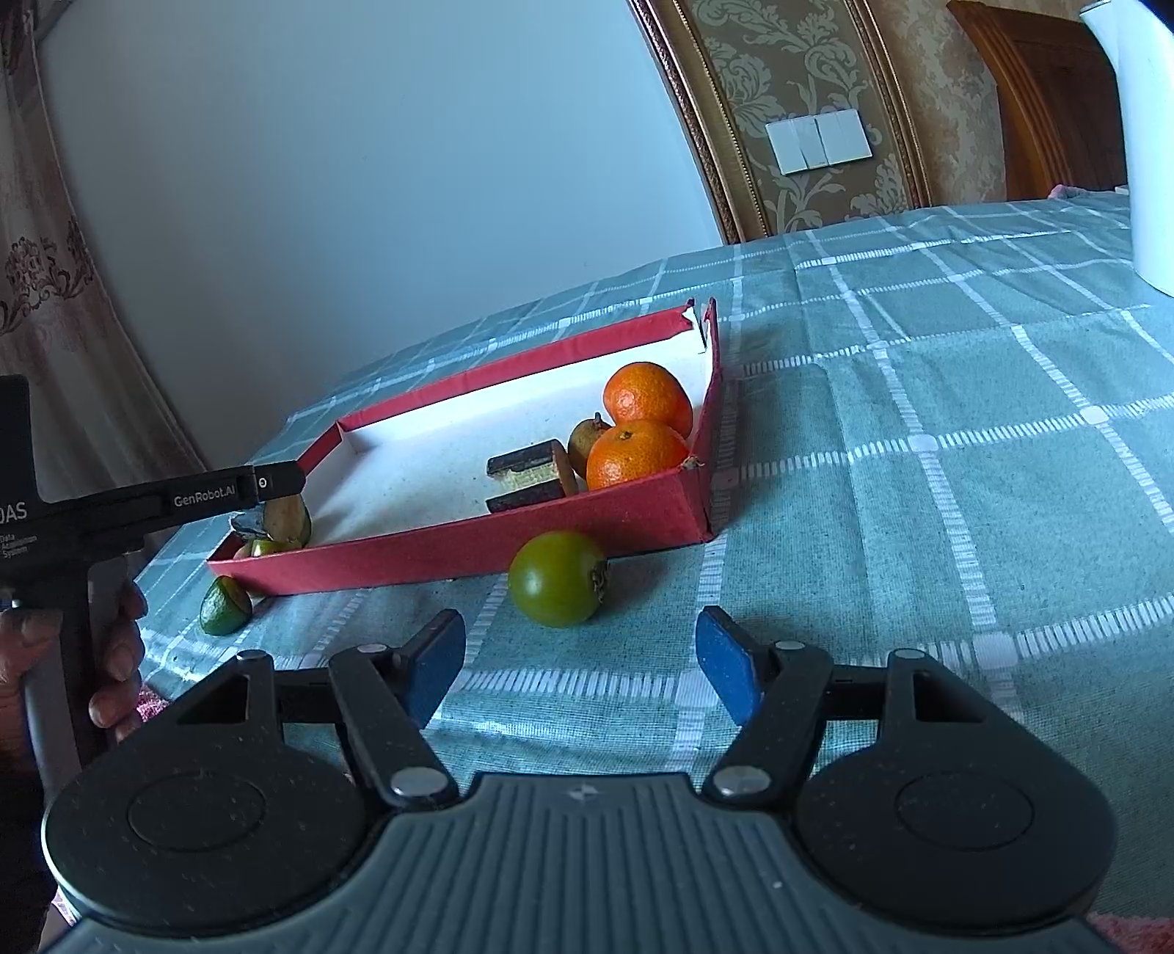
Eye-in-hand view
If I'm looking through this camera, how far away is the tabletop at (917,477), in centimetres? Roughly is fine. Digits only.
18

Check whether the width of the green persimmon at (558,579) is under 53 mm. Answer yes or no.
yes

